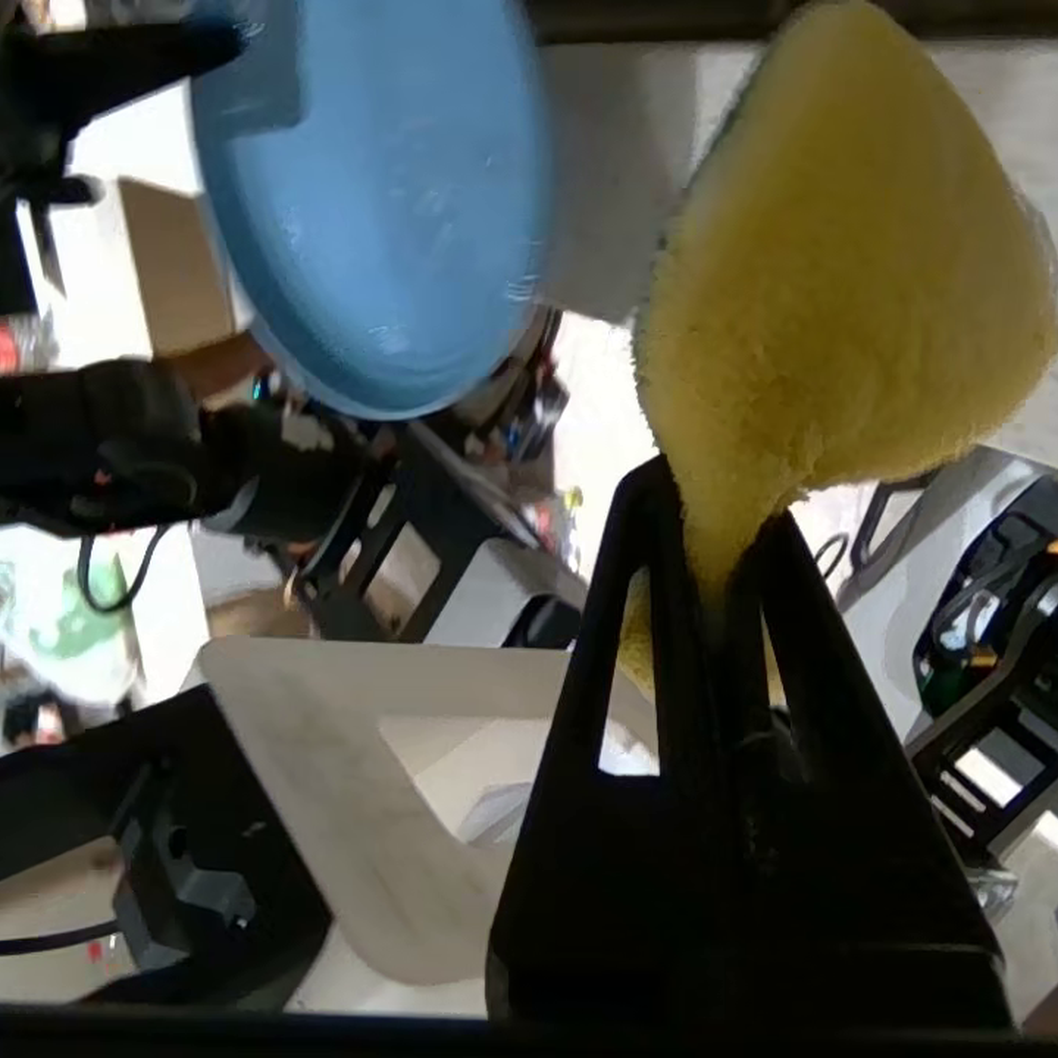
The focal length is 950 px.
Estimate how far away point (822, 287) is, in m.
0.105
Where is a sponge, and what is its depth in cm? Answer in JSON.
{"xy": [853, 279], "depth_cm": 10.6}
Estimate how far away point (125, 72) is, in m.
0.358
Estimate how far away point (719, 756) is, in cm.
8.6
